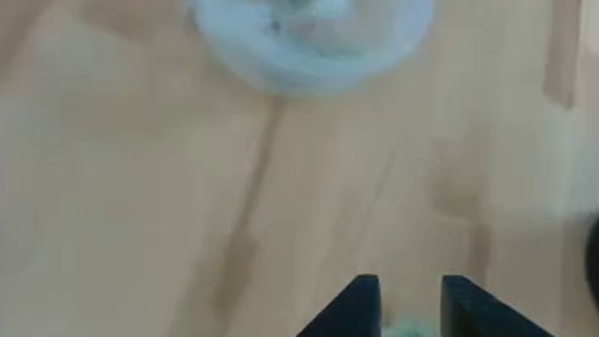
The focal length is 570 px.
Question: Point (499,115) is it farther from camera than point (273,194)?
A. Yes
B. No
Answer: A.

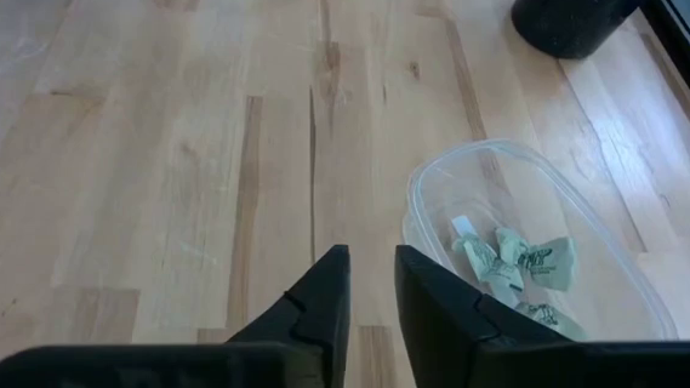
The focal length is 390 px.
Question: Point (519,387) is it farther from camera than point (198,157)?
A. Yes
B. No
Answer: B.

